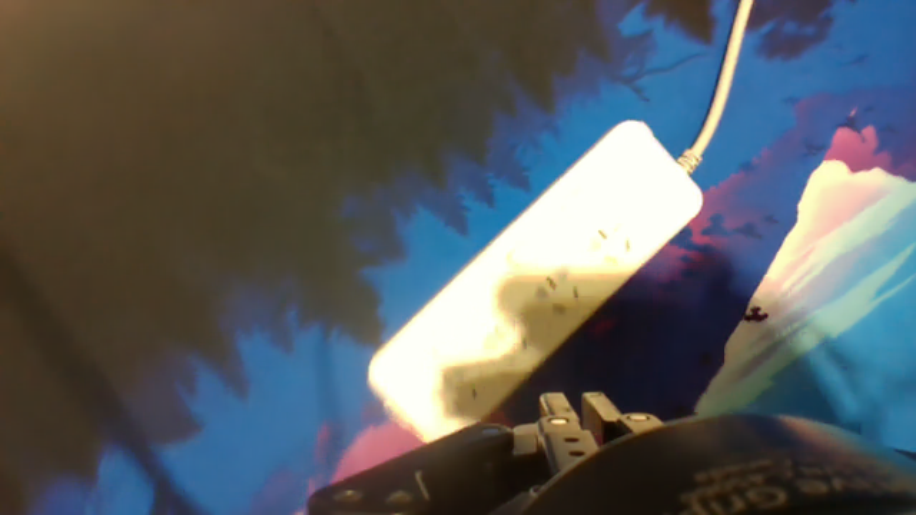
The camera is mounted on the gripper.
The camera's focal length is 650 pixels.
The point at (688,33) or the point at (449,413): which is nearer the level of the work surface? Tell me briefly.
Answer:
Of the point at (688,33) and the point at (449,413), the point at (688,33) is lower.
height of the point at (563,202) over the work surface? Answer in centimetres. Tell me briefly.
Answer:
Measured up from the work surface, the point at (563,202) is at 2.5 centimeters.
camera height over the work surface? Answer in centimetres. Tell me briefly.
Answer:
The camera is 40.5 centimeters above the work surface.
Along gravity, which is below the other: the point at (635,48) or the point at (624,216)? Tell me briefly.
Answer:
Of the point at (635,48) and the point at (624,216), the point at (635,48) is lower.
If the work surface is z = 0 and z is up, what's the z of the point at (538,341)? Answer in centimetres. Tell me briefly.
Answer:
Measured up from the work surface, the point at (538,341) is at 2.7 centimeters.
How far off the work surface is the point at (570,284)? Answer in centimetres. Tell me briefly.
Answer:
The point at (570,284) is 2.7 centimeters above the work surface.
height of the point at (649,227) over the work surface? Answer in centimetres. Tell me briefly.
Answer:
Relative to the work surface, the height of the point at (649,227) is 2.9 centimeters.
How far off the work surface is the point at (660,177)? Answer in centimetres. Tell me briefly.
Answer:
The point at (660,177) is 2.8 centimeters above the work surface.
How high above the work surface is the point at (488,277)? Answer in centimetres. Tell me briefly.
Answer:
The point at (488,277) is 2.4 centimeters above the work surface.
